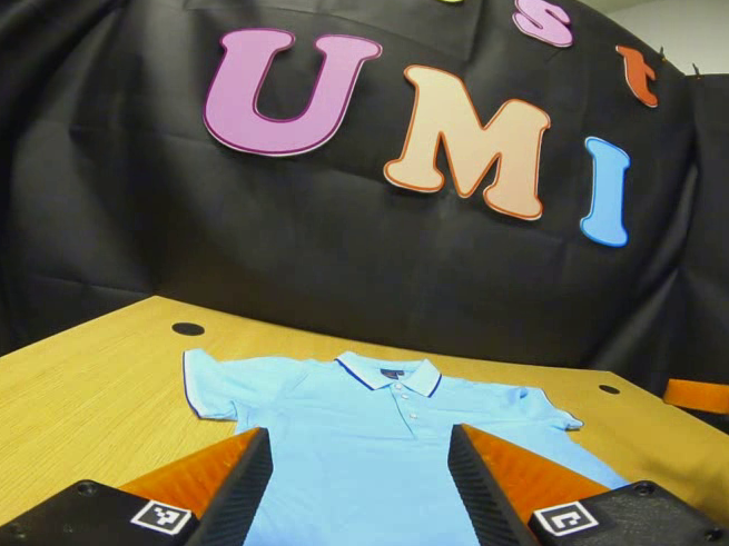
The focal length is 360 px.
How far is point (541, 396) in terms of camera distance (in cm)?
47.9

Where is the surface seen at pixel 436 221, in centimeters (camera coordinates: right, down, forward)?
(13.3, -10.8, 64.0)

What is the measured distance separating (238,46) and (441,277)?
2.219 ft

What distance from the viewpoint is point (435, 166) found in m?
0.624

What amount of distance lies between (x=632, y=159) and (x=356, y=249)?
0.729 meters

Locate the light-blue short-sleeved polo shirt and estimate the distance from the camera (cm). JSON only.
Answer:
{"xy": [377, 453], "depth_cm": 29.4}

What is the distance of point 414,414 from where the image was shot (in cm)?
40.5

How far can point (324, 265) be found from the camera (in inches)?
25.19

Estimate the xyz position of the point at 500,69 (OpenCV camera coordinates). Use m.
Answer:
(0.290, -0.501, 0.609)

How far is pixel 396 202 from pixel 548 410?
471 millimetres

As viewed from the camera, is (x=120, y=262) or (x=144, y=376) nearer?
(x=144, y=376)

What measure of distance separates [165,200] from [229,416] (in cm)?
48.8

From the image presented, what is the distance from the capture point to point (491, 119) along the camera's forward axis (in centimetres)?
61.8

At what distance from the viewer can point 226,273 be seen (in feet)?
2.064

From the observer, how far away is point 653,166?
659 mm

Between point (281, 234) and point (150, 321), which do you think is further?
point (281, 234)

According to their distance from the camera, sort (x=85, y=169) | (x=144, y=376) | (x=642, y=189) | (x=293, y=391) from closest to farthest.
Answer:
(x=144, y=376) → (x=293, y=391) → (x=85, y=169) → (x=642, y=189)

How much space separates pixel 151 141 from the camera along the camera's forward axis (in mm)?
557
